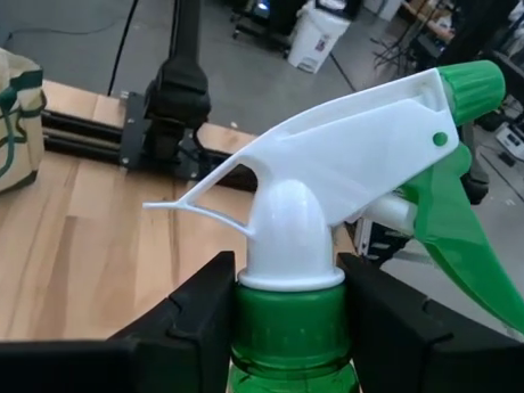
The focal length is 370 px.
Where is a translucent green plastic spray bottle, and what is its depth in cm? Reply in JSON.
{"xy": [367, 146], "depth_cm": 8.9}
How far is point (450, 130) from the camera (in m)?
0.090
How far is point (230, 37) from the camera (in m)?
3.715
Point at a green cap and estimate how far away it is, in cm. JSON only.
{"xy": [473, 79], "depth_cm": 10.5}
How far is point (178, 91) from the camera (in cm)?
51.7
